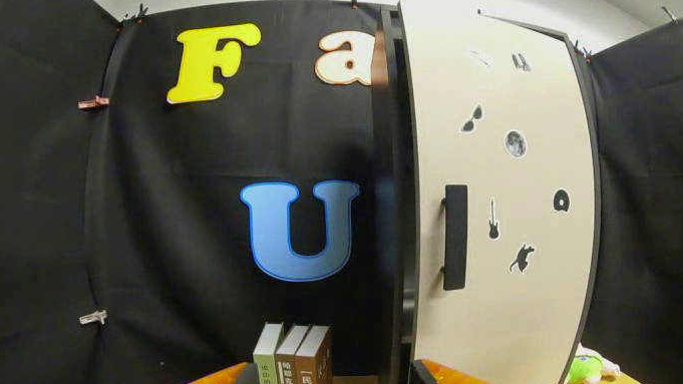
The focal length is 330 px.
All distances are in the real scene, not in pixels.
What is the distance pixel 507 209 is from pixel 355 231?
0.534 m

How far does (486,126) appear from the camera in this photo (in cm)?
41.6

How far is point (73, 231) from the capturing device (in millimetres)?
650

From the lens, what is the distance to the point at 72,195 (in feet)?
2.161

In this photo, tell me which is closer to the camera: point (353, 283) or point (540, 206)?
point (540, 206)

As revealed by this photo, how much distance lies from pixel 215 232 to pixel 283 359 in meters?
0.465

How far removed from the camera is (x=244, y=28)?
2.914 feet

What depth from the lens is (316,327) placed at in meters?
0.664

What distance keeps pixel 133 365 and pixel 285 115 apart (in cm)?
99.9

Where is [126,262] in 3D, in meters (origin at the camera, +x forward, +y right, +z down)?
(0.750, -0.616, 0.217)

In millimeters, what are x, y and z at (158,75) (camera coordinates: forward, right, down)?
(827, -563, -426)

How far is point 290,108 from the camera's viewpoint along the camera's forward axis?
902 millimetres

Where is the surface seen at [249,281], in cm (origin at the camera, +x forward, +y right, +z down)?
(84.7, -26.1, 28.4)

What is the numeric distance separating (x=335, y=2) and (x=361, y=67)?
32.2cm

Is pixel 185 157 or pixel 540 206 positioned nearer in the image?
pixel 540 206

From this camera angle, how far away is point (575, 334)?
428mm

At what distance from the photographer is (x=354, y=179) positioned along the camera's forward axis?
90.9 centimetres

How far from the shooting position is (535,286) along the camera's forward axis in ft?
1.376

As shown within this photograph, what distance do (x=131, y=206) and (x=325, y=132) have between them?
2.013 feet

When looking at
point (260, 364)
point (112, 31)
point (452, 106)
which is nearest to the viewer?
point (452, 106)

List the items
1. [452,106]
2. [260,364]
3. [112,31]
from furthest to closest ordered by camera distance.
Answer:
[112,31]
[260,364]
[452,106]

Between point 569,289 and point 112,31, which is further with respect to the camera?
point 112,31

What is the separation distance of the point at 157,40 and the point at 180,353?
1.155 metres
